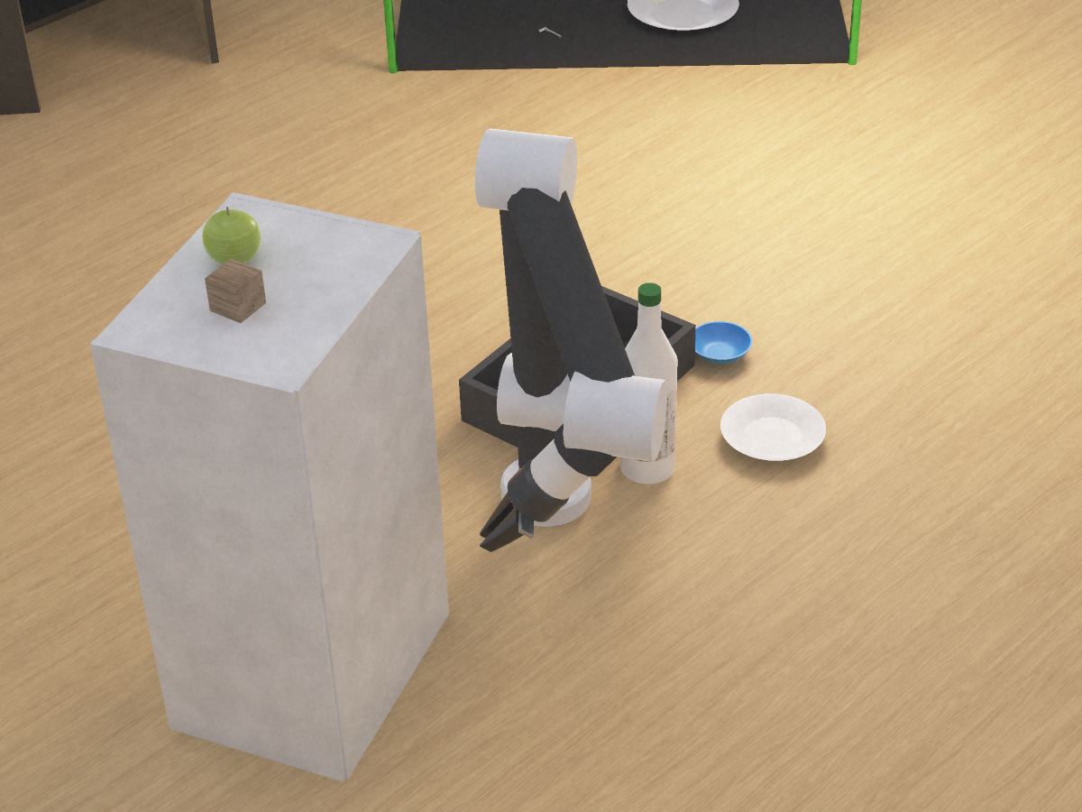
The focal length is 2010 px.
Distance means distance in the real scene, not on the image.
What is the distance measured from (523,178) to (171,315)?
0.457m

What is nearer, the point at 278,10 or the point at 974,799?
the point at 974,799

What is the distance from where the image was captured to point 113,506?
275.7cm

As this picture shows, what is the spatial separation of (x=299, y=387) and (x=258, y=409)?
0.185ft

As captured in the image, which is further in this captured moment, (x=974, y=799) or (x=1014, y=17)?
(x=1014, y=17)

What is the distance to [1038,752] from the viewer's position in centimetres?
237.7

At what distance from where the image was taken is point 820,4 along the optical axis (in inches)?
149.68

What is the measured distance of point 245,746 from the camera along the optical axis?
240.0 centimetres

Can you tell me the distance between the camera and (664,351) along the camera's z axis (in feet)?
8.687

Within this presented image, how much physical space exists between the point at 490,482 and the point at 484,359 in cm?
19.5

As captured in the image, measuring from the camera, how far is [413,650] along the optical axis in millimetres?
2483

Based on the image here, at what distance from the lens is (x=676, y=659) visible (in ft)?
8.225

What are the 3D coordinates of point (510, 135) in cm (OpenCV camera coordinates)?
(-3.5, -31.5, 234.7)

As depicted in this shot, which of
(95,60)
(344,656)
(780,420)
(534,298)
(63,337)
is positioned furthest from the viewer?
(95,60)

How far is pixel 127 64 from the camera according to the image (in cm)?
371.4

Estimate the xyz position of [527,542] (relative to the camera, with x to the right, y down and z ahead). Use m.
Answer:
(-0.017, 0.182, 2.680)

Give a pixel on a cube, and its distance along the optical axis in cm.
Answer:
(235,290), 206.7 cm

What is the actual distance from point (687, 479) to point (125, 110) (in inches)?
54.83

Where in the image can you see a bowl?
[721,342]
